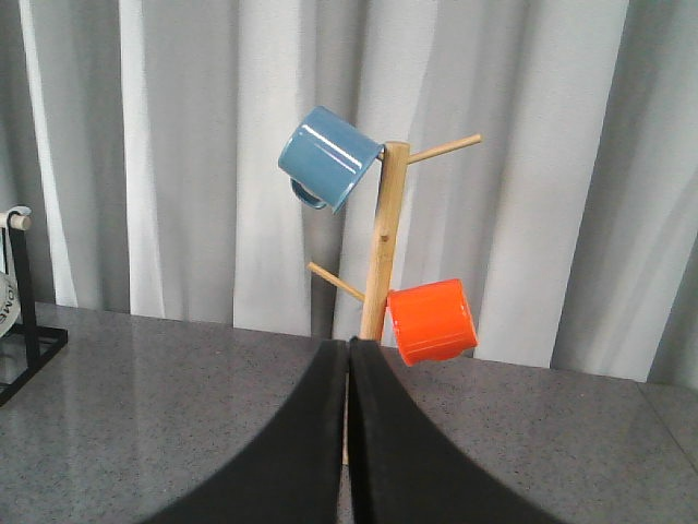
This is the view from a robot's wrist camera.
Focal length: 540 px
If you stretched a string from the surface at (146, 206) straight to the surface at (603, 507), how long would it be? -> 56.9 cm
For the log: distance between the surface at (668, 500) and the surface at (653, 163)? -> 33.7 cm
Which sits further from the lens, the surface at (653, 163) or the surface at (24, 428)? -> The surface at (653, 163)
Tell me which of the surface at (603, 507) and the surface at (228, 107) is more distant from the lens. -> The surface at (228, 107)
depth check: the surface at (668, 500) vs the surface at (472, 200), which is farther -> The surface at (472, 200)
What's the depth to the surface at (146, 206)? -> 64.3 cm
